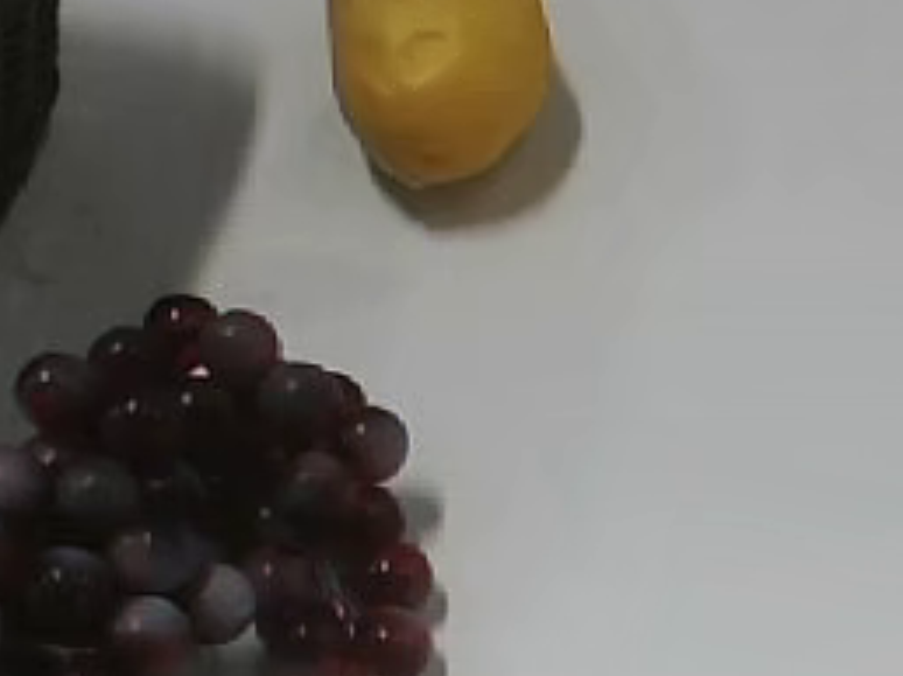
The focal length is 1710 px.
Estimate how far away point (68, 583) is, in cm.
31.3
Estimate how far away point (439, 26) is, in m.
0.438
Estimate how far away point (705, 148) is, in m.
0.478
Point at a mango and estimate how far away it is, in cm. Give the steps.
Position in the image: (435, 26)
Endpoints: (330, 44), (545, 13)
Size in the image = √((545 − 330)² + (44 − 13)²) = 217 px
True size ≈ 5.7 cm
Depth = focal length × true size ÷ size in the image = 1710 × 5.7 ÷ 217 = 44.9 cm
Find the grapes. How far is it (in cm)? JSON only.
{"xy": [5, 600], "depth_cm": 31.1}
